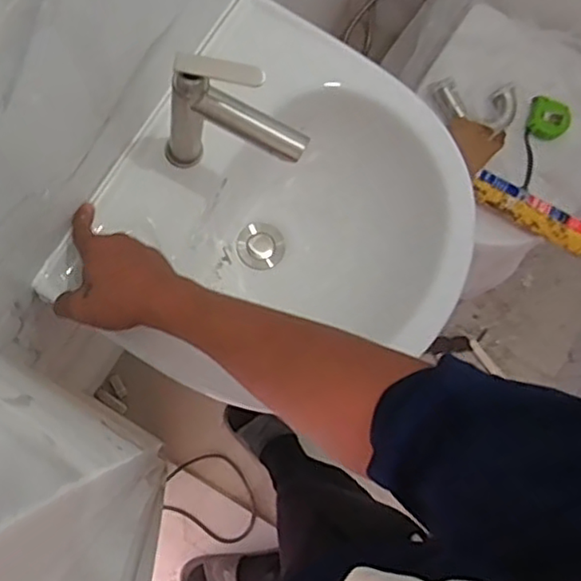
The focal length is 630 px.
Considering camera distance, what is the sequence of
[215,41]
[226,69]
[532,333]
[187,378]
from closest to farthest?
[226,69], [187,378], [215,41], [532,333]

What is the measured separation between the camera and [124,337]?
1.942 ft

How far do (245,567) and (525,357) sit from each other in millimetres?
765

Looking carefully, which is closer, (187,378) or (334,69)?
(187,378)

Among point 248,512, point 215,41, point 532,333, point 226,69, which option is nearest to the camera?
point 226,69

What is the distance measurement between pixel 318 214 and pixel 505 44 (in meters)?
0.673

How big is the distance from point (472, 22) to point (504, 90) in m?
0.136

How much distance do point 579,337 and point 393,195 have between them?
3.194 ft

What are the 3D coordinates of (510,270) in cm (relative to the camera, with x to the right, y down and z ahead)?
(39.7, -4.1, 129.0)

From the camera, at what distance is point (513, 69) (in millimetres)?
1167

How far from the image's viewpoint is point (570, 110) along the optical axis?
1.174 meters

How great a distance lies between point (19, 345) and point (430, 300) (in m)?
0.441

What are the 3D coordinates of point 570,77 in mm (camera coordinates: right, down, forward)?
(465, -370, 1189)

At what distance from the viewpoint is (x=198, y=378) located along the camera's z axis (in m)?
0.597

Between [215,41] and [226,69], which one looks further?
[215,41]

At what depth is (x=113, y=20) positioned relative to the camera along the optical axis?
21.81 inches

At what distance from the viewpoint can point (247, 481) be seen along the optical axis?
1.339 meters

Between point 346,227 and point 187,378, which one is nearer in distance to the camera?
point 187,378

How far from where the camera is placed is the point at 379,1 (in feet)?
5.072

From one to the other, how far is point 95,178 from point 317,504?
0.464 meters

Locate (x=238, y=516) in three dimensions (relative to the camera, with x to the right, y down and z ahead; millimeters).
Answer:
(-119, 467, 1325)

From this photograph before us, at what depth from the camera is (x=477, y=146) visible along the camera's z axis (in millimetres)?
1137

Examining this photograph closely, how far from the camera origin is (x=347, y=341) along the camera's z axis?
48.0 centimetres
